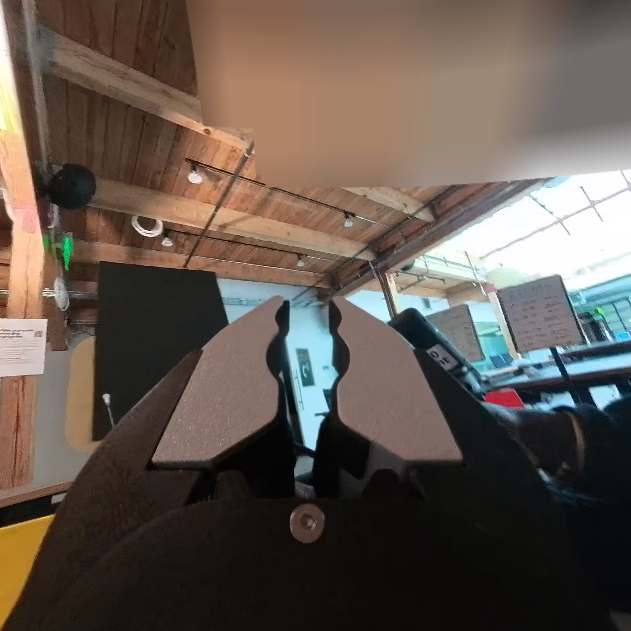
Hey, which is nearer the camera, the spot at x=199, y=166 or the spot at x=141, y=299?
the spot at x=141, y=299
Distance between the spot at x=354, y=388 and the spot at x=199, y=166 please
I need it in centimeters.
364.5 centimetres
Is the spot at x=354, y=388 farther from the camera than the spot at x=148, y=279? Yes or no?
no
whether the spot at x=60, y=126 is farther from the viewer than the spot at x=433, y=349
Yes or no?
yes
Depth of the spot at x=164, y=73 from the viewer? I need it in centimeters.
224.9 centimetres
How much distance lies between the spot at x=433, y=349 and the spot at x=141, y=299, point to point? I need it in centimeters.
67.2 centimetres
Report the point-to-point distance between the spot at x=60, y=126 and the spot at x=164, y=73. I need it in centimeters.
104.1 centimetres
